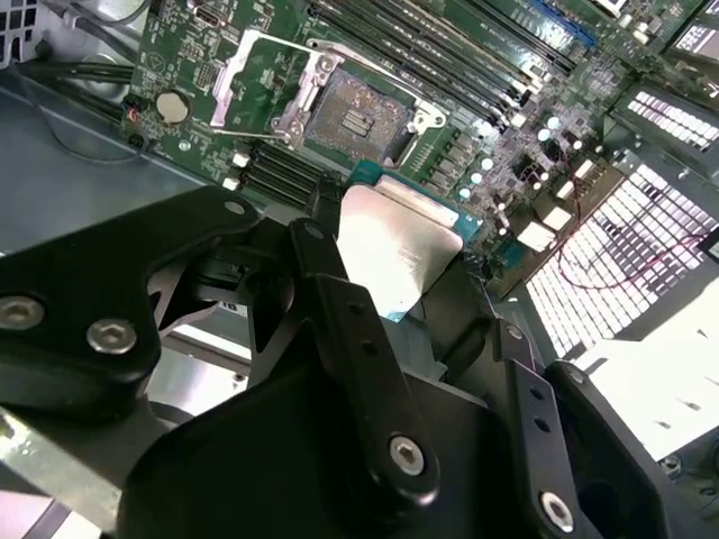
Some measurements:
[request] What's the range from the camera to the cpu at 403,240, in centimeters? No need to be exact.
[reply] 15 centimeters
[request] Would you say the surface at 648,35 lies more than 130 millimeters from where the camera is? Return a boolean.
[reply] True
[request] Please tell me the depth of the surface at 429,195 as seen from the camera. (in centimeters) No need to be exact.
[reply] 14 centimeters
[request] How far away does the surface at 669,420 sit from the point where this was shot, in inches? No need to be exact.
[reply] 20 inches
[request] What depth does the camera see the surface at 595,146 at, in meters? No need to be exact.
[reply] 0.31 meters
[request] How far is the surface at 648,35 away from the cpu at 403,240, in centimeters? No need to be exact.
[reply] 18 centimeters
